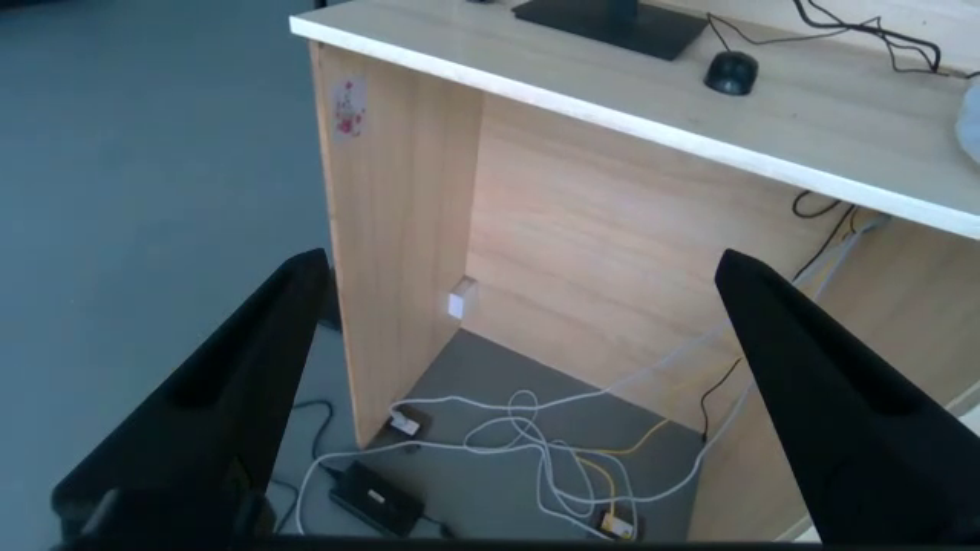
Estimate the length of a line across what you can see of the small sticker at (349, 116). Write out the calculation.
Real size ≈ 7.6 cm
Edge pixels: (349, 78), (349, 138)
Size in pixels = 138 - 78 = 60 px
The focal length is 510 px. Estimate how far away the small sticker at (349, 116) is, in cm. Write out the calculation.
Depth = focal length · real size / size in pixels = 510 · 7.6 / 60 = 64.6 cm
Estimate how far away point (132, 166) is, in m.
1.840
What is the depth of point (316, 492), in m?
1.122
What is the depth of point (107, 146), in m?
1.898
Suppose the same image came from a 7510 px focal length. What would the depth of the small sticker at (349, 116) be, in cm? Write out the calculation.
Depth = focal length · real size / size in pixels = 7510 · 7.6 / 60 = 951.3 cm
